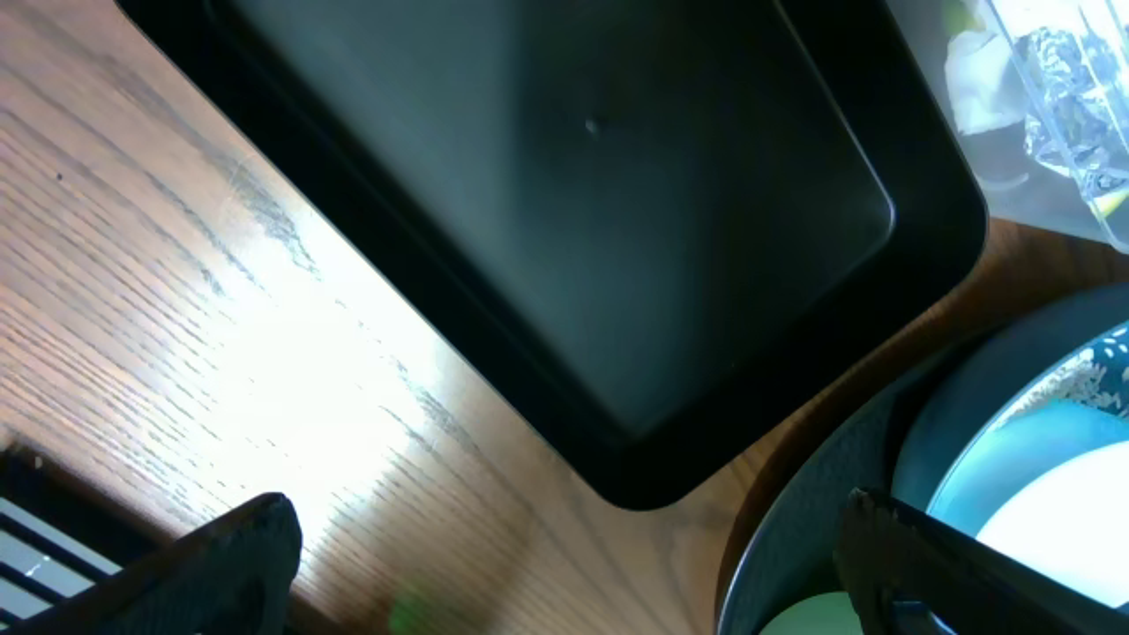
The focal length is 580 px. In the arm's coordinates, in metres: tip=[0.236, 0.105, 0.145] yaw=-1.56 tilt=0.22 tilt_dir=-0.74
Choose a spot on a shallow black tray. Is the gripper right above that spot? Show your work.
Shallow black tray: pixel (583, 210)
Where the gripper would land: (510, 290)
Offset right in the picture ≈ 0.031 m
Offset up in the picture ≈ 0.034 m
Picture right, in the arm's axes = (cos(yaw), sin(yaw)) = (cos(-1.56), sin(-1.56)) = (0.011, -1.000)
Picture up, in the arm's axes = (-sin(yaw), cos(yaw)) = (1.000, 0.011)
Move = offset right * picture right + offset up * picture up = 0.031 * (0.011, -1.000) + 0.034 * (1.000, 0.011) = (0.034, -0.031) m
New position = tip + move = (0.236, 0.105) + (0.034, -0.031) = (0.270, 0.074) m
Length of the move = sqrt(0.034^2 + (-0.031)^2) = 0.046 m
Lined up (within 0.02 m)? 0.046 >= 0.02, so no
